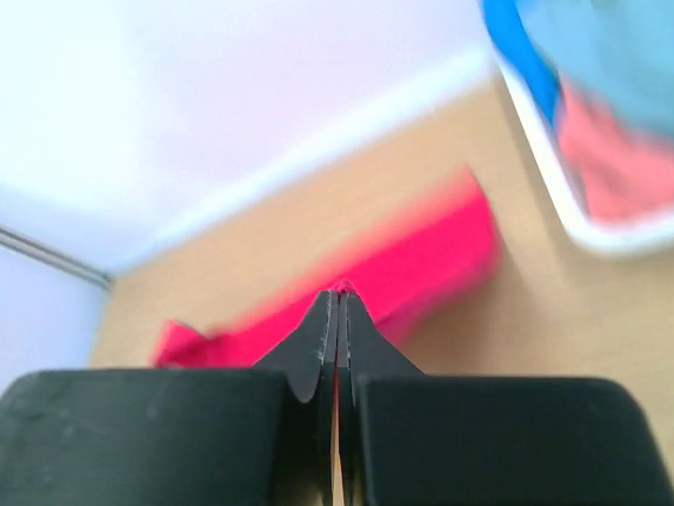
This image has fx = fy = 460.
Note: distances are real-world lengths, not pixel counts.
The distance of the spot at pixel [382, 161] from the spot at pixel [53, 346] is about 774 mm.
From where the picture was taken, the spot at pixel [502, 50] is about 381 mm away.
The distance from the camera to the spot at pixel [273, 265] is 638 mm.
